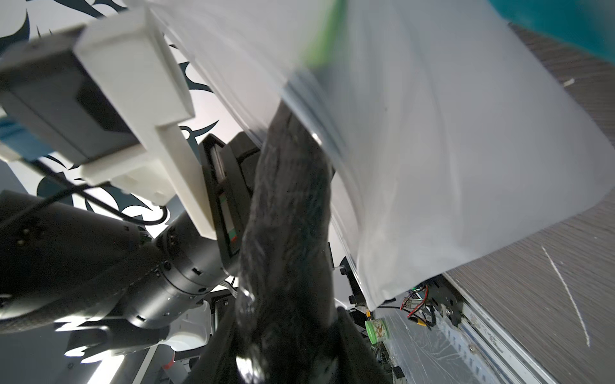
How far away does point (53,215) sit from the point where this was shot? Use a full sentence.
The distance between the lens and point (53,215) is 0.110 metres.
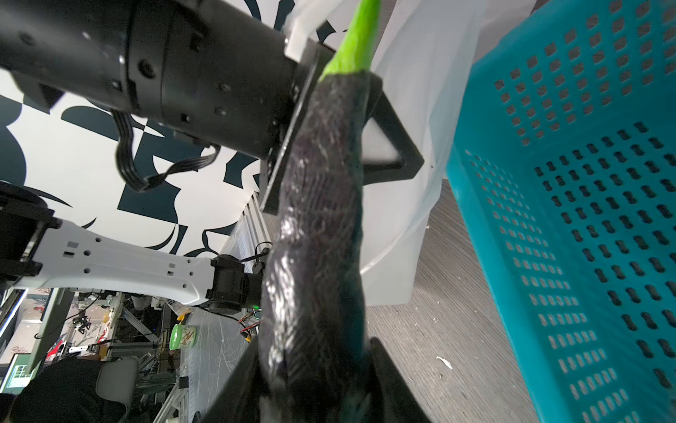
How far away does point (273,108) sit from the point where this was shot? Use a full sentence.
The distance between the lens and point (273,108) is 0.105 metres.
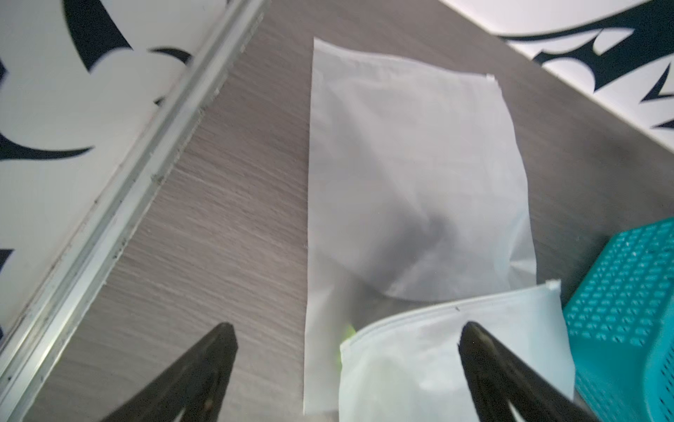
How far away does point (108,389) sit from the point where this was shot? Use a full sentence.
The distance between the lens and point (108,389) is 0.180 metres.
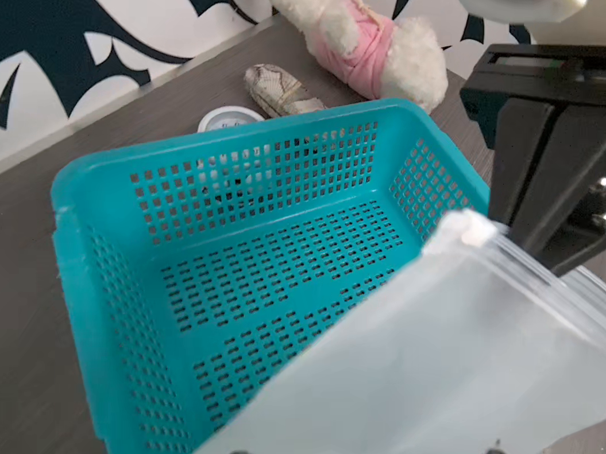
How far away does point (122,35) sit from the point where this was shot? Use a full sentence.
The distance between the lens and point (122,35) is 0.515 metres.
